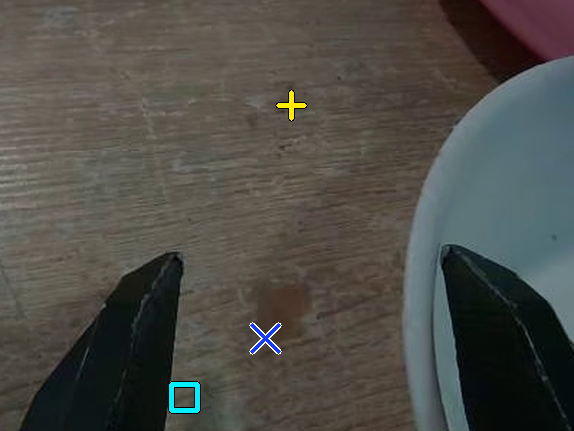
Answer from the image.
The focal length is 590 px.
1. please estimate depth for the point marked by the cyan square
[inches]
4.9
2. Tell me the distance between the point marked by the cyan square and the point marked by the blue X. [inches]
0.9
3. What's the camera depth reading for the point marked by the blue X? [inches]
5.4
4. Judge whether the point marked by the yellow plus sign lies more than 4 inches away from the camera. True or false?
true
